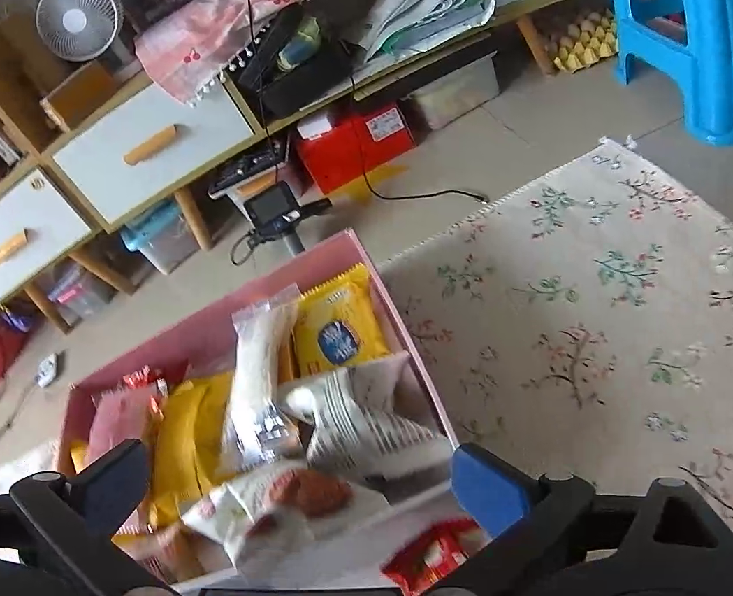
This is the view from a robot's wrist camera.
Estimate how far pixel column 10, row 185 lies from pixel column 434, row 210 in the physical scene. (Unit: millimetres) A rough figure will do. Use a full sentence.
Pixel column 434, row 210 and pixel column 10, row 185 sit about 841 mm from each other.
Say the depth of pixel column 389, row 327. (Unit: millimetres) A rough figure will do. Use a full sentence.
In camera coordinates, pixel column 389, row 327 has a depth of 325 mm.
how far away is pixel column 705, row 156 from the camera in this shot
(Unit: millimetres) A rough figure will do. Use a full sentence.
The depth at pixel column 705, row 156 is 749 mm.
